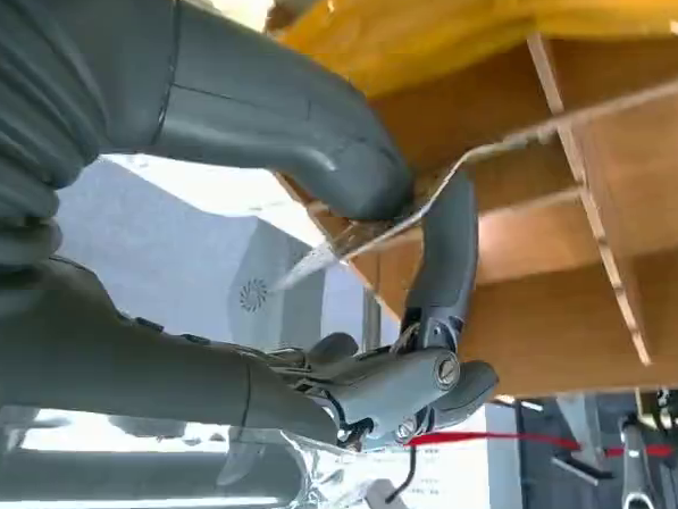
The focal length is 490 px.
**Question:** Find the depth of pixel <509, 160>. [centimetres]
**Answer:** 17

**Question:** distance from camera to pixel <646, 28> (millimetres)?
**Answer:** 116

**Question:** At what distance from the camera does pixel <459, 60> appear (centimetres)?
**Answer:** 14

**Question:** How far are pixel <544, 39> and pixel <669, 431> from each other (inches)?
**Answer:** 76

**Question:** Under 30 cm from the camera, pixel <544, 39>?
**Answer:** yes

